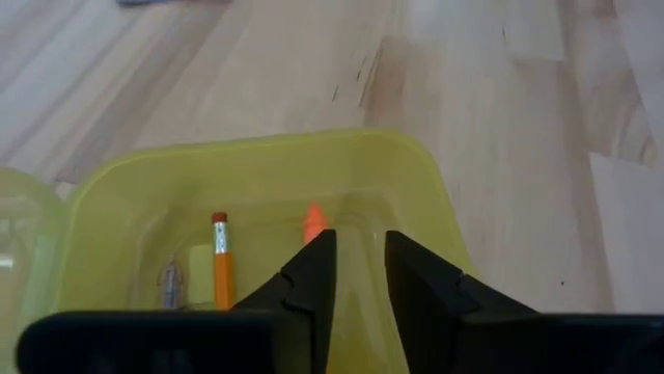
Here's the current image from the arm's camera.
- What lateral offset do the fingertips have to make up to be aligned with the orange pencil near (221, 264), in millimeters? Answer in JSON. Positive means right.
- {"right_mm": -57}
- Along the approach vector, what's the offset from the TCP to the orange pencil near (221, 264), in millimeters? Answer in JSON.
- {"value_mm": 25}
